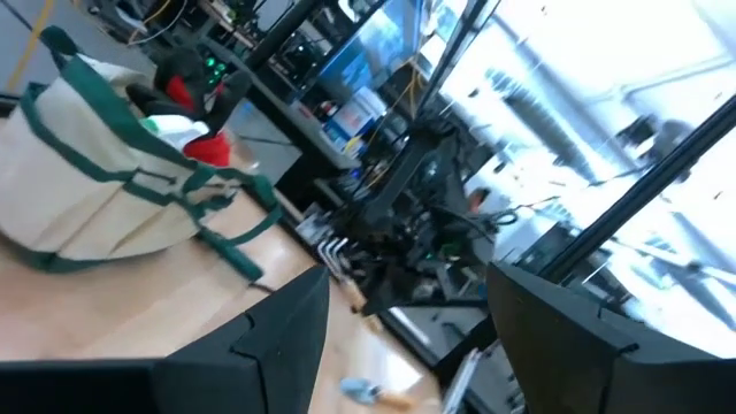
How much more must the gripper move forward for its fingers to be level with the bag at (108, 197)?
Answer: Around 166 millimeters.
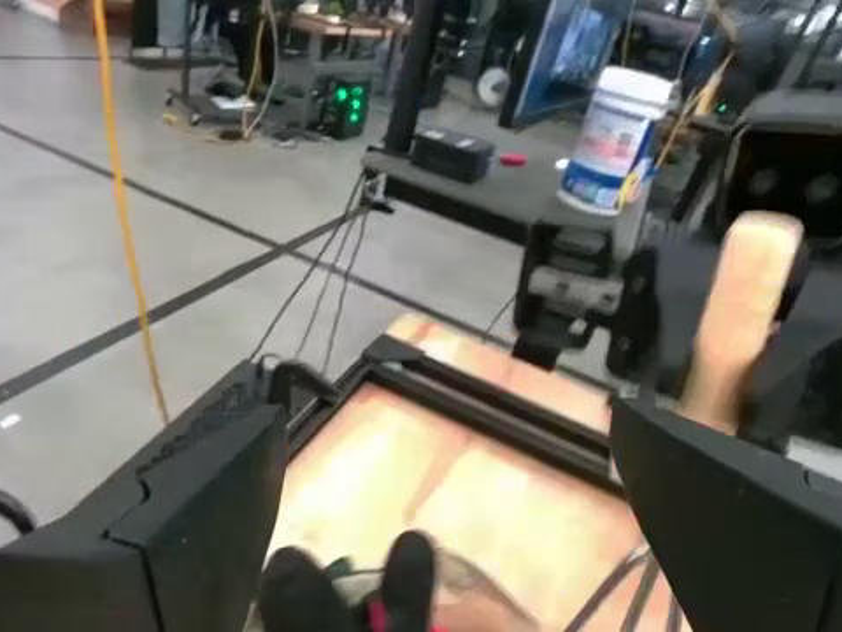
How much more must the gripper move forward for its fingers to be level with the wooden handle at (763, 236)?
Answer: Around 50 millimeters.
